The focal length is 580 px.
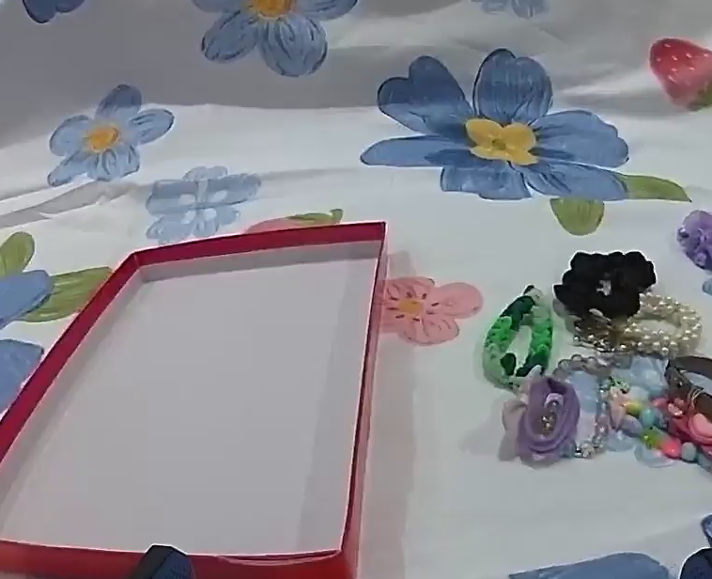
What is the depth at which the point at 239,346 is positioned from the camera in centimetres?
36.3

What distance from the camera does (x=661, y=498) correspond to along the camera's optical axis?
227mm

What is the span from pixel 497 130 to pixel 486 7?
0.515 ft

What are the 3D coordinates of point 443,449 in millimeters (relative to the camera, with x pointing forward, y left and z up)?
(268, -42, -77)

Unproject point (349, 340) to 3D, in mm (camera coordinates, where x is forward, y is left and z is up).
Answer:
(355, 4, -31)

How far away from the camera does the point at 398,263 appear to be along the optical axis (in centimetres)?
42.7

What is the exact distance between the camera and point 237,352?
357mm

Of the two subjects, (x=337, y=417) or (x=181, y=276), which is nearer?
(x=337, y=417)

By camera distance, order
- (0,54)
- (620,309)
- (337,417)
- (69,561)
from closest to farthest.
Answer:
(69,561) < (337,417) < (620,309) < (0,54)

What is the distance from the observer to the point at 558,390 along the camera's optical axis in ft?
0.92

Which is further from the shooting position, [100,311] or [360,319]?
[100,311]

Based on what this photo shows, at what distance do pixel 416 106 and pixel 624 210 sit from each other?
260mm

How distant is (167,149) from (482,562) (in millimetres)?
516

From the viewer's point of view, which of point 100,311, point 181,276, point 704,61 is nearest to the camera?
point 100,311

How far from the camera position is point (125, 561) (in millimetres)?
198

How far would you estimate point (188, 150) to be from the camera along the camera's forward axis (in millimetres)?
582

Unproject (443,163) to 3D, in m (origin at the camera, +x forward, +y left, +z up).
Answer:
(0.564, -0.084, 0.127)

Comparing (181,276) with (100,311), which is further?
(181,276)

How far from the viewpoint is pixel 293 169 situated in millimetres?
551

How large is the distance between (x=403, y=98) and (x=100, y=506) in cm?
51.8

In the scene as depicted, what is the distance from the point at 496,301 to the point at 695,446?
0.17 m

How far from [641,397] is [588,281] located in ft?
0.30

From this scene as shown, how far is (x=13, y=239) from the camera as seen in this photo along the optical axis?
1.682 feet
